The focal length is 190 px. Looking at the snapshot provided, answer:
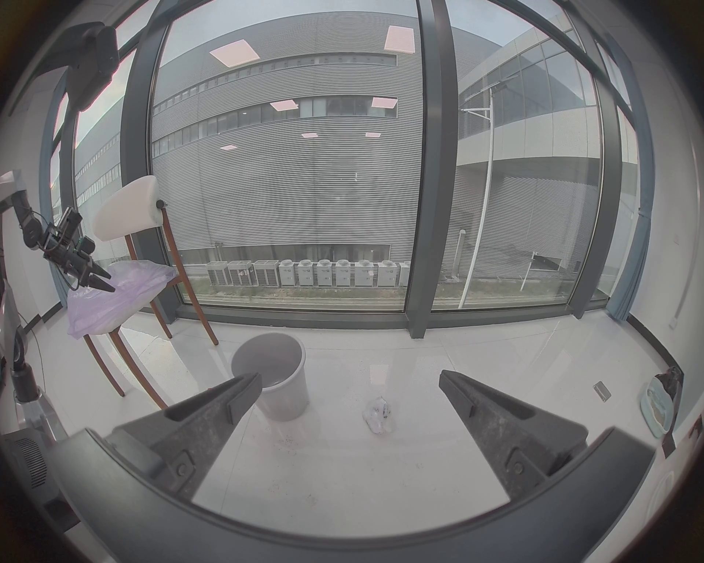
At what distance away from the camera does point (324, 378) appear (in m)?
0.672

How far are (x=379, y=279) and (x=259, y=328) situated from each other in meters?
0.657

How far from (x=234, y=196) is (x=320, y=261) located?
505mm

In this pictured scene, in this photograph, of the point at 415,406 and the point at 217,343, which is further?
the point at 217,343

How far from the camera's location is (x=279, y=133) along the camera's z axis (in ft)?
2.037

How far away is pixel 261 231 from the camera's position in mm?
803

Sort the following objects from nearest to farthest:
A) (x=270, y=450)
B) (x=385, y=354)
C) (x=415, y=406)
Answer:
(x=270, y=450) < (x=415, y=406) < (x=385, y=354)

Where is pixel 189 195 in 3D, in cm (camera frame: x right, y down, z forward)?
(-80.6, -43.0, 71.6)

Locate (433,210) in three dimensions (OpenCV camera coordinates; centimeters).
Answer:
(29.5, -25.5, 62.4)

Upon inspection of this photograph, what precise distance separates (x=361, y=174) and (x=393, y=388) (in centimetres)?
83.2

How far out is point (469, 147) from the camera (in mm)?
614

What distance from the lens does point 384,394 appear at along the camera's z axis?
0.612 meters

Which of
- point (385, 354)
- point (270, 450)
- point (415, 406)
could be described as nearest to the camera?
point (270, 450)

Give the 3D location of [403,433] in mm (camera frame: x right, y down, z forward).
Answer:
(161, 467, 480)

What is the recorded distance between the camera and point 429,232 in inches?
26.63

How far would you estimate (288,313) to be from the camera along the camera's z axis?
94.7 centimetres

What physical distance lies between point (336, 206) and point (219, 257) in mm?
655

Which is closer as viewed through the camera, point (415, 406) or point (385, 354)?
point (415, 406)

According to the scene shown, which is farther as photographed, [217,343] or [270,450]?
[217,343]

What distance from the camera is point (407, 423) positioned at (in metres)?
0.508

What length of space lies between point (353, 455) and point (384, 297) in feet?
2.245

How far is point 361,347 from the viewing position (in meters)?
0.821

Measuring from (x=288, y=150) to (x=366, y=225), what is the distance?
1.490ft
